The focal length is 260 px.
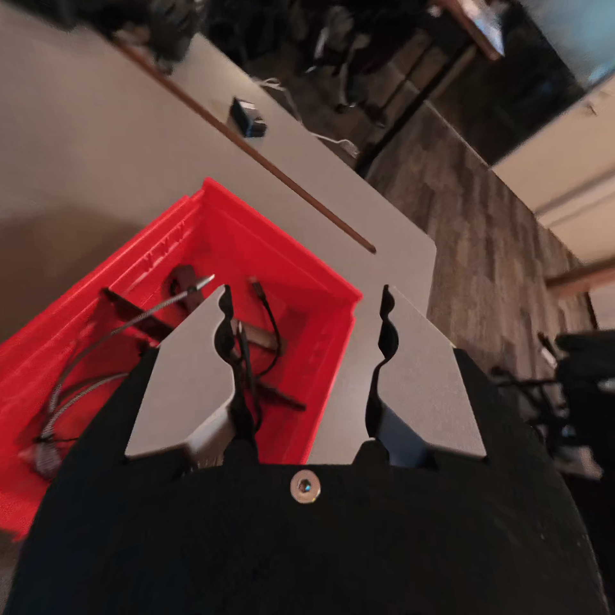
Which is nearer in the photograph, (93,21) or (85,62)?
(85,62)

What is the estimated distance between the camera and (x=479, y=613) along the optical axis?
0.037 metres

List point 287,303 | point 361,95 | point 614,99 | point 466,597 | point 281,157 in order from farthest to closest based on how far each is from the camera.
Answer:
point 614,99 → point 361,95 → point 281,157 → point 287,303 → point 466,597

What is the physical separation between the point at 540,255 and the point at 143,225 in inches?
159.98

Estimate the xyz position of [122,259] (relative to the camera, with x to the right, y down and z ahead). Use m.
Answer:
(-0.144, -0.037, 0.201)

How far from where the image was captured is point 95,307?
20.6cm

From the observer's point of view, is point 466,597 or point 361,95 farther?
point 361,95

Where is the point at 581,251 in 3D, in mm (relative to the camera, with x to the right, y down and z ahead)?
(3863, -789, 3642)

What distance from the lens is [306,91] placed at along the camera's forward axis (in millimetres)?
1899

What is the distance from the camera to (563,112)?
8.639 ft

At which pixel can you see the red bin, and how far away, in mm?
[332, 349], 278 mm

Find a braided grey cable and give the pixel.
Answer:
(83, 352)

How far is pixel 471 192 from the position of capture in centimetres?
273.0

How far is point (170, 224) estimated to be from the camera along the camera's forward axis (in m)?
0.238

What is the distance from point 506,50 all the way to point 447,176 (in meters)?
1.315

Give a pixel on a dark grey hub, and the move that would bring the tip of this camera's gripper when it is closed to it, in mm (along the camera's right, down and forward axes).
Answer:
(259,336), offset (-60, 49, 169)

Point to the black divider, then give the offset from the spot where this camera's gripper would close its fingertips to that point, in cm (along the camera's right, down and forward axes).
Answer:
(133, 313), offset (-14.8, 1.8, 6.6)

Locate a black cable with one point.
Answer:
(271, 319)

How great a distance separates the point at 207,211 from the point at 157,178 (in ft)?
0.416

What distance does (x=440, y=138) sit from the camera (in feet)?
9.272

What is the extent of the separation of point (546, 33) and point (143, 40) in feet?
12.241

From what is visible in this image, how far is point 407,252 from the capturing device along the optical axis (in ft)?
1.845
